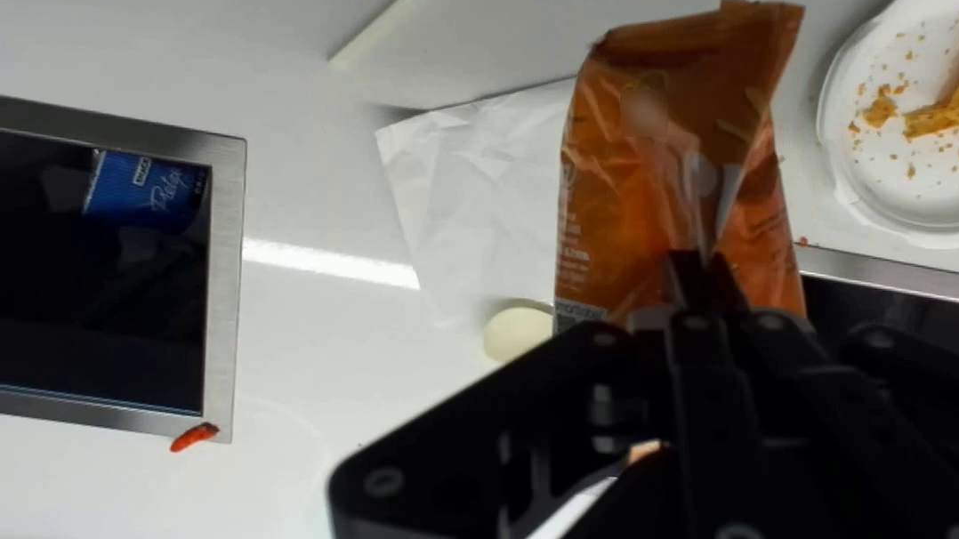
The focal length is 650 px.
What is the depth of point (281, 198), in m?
0.359
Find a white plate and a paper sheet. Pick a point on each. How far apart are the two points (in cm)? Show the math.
White plate: pixel (935, 199), depth ~ 37.0 cm
Paper sheet: pixel (476, 190), depth ~ 35.8 cm
Difference in the image plane ~ 25.8 cm
Depth difference = 37.0 - 35.8 = 1.2 cm
Distance = sqrt(difference in the image plane**2 + depth difference**2) = sqrt(25.8**2 + 1.2**2) = 25.8 cm
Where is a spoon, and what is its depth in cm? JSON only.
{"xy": [517, 333], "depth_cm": 37.9}
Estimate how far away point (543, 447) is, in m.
0.105
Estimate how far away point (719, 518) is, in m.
0.071
